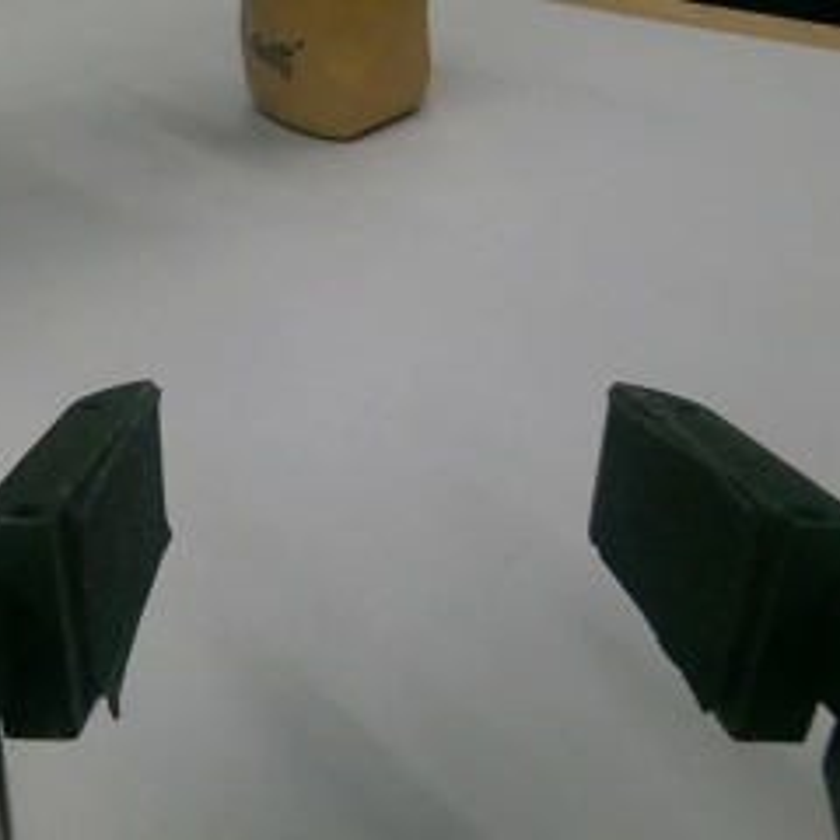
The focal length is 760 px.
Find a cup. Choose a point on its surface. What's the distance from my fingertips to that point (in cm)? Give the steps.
Where the fingertips would meet: at (380, 464), depth ≈ 11.2 cm
Cup: at (334, 68), depth ≈ 29.5 cm
Forward = object depth − fingertip depth = 29.5 − 11.2 = 18.3 cm
Right of the fingertips ≈ -0.4 cm
Down from the fingertips ≈ -14.3 cm
Straight-line distance = √(forward² + right² + down²) = √(18.3² + (-0.4)² + (-14.3)²) = 23.2 cm
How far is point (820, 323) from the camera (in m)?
0.21
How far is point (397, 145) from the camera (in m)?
0.31
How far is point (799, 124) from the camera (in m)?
0.29
